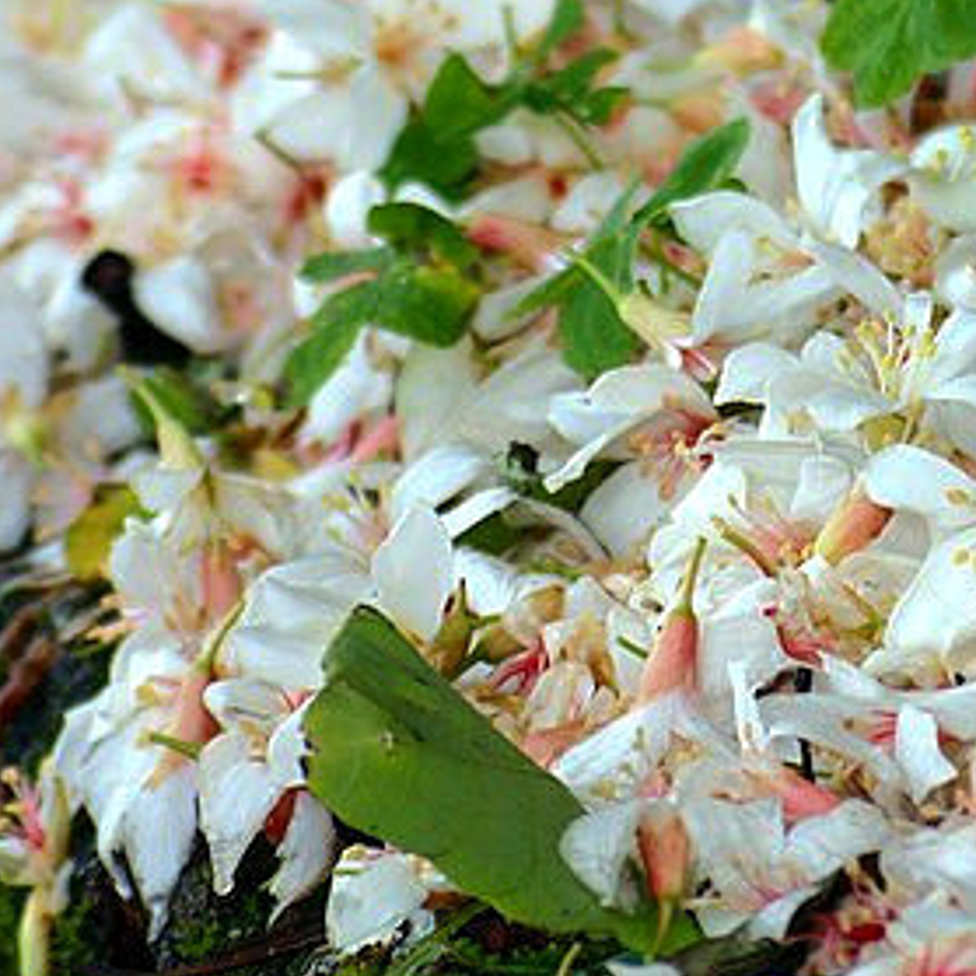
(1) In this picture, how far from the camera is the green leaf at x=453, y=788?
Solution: The depth is 526 mm.
